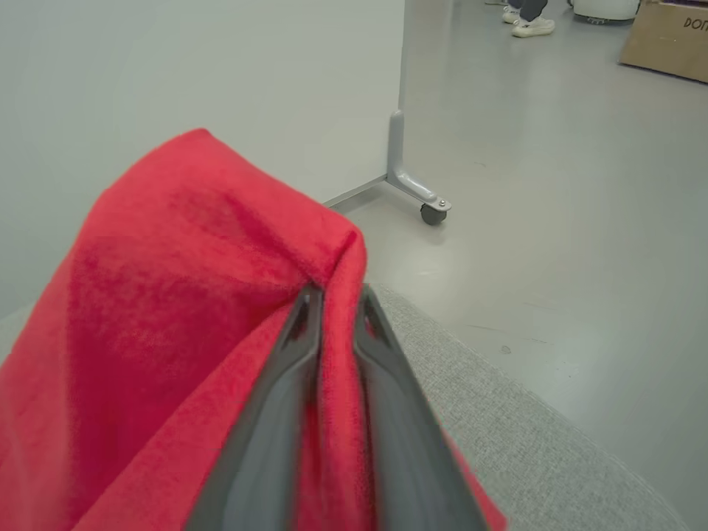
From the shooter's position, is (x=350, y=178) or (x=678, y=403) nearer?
(x=678, y=403)

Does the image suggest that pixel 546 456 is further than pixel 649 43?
No

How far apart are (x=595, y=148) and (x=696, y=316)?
0.560 metres

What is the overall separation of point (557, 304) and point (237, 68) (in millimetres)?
703

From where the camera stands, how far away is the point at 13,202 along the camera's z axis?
0.491 metres

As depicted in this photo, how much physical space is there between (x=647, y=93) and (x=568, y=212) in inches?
30.85

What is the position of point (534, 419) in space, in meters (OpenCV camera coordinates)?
(0.113, 0.097, 0.238)

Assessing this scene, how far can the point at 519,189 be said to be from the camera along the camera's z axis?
91.7 centimetres

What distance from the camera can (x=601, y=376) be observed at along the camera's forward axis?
1.920ft

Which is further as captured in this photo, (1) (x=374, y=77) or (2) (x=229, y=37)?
(1) (x=374, y=77)

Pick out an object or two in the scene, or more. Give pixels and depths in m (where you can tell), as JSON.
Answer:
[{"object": "garment", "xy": [182, 295]}, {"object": "cardboard box", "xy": [706, 44], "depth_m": 1.168}]

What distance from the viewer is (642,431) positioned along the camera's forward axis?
524mm

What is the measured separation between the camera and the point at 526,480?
0.688ft

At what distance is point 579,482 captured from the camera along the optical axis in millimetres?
212

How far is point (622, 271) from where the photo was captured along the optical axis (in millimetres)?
727

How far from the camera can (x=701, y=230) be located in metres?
0.786

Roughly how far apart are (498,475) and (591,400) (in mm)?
448

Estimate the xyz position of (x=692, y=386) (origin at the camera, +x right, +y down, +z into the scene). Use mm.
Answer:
(502, 180, 564)
